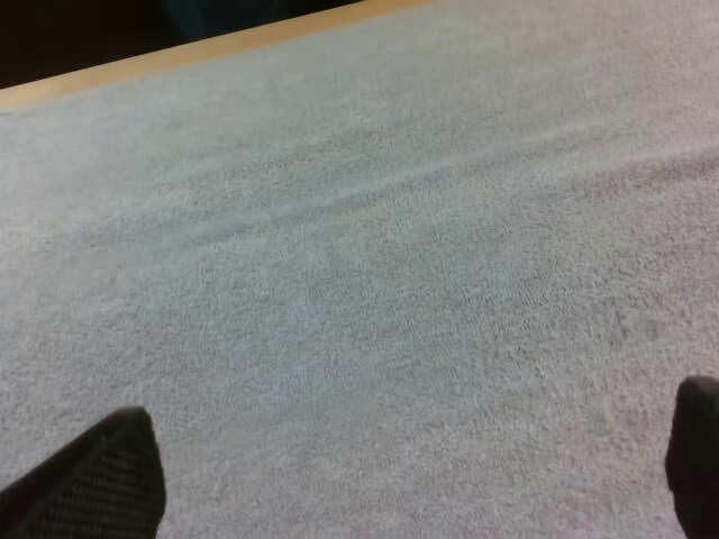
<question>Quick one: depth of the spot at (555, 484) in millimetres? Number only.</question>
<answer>309</answer>
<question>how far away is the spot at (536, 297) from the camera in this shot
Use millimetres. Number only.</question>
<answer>385</answer>
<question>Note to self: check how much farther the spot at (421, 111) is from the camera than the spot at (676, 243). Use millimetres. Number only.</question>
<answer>122</answer>
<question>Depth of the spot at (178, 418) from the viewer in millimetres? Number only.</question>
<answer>361</answer>
